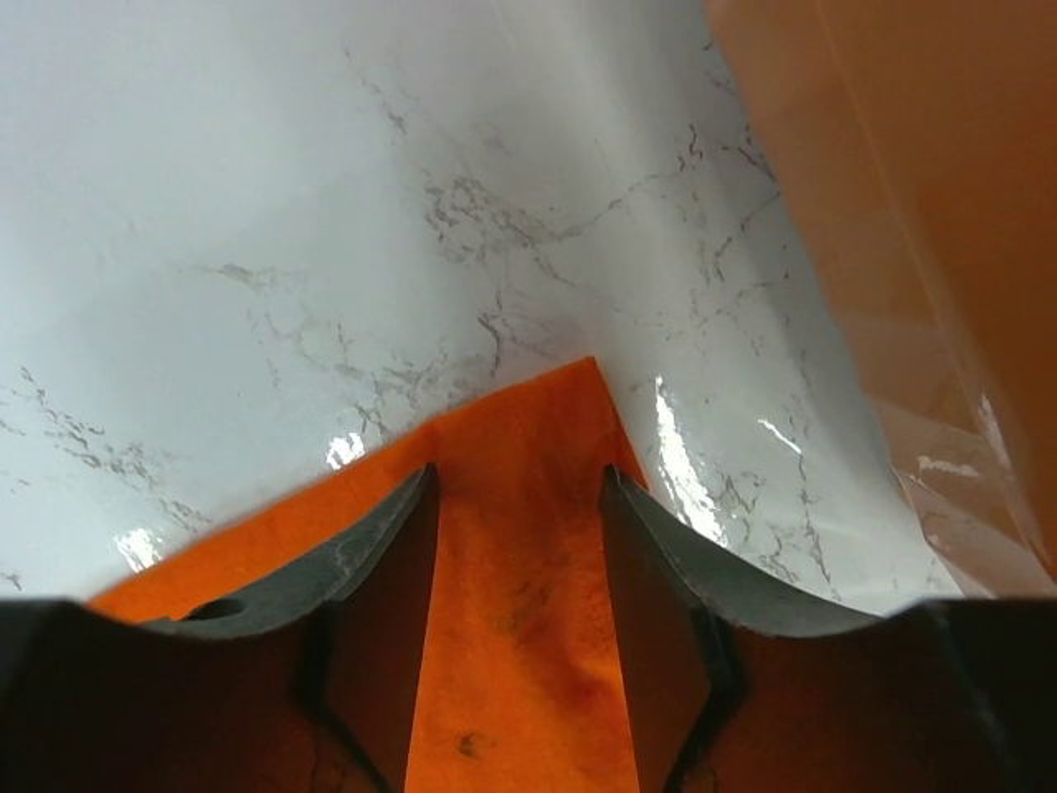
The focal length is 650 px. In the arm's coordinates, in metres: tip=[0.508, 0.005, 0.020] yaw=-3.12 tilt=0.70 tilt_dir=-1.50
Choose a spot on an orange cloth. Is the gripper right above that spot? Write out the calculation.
Orange cloth: pixel (519, 711)
Spot straight below the gripper: (517, 483)
Gap right in the picture ≈ 0.001 m
Gap up in the picture ≈ -0.062 m
Picture right, in the arm's axes = (cos(yaw), sin(yaw)) = (cos(-3.12), sin(-3.12)) = (-1.000, -0.022)
Picture up, in the arm's axes = (-sin(yaw), cos(yaw)) = (0.022, -1.000)
Move = gap right × picture right + gap up × picture up = 0.001 × (-1.000, -0.022) + (-0.062) × (0.022, -1.000) = (-0.002, 0.062) m
Target = tip + move = (0.508, 0.005) + (-0.002, 0.062) = (0.506, 0.067) m
Length of the move = √((-0.002)² + 0.062²) = 0.062 m
Lined up (within 0.02 m)? 0.062 ≥ 0.02, so no
